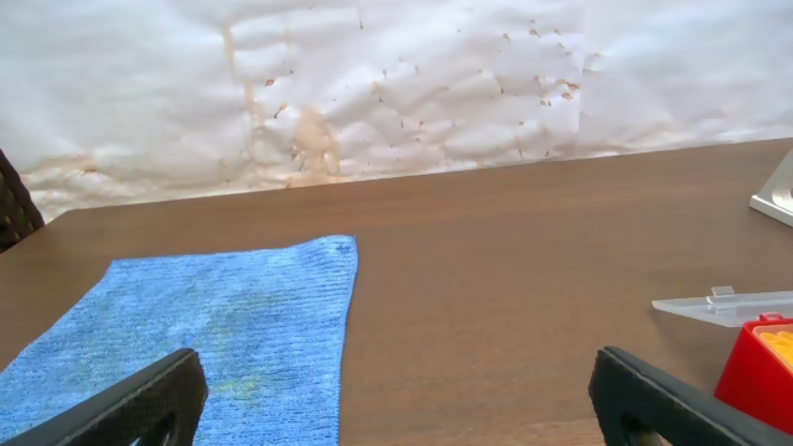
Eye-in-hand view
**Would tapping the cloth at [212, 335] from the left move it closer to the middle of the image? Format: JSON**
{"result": "yes"}

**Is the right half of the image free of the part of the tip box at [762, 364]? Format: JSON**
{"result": "no"}

